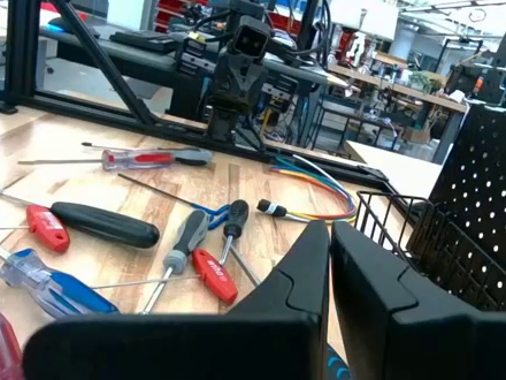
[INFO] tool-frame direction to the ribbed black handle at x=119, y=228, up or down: Down.
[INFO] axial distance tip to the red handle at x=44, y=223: 8.1 in.
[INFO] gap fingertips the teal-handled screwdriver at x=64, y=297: 9.7 in.
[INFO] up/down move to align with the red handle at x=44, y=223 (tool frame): Down 4.2 in.
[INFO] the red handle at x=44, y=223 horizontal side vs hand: Left.
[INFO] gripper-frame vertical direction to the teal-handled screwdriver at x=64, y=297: Down.
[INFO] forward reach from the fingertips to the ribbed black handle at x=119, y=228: 8.8 in.
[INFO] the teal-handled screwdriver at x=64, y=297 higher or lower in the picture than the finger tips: Lower.
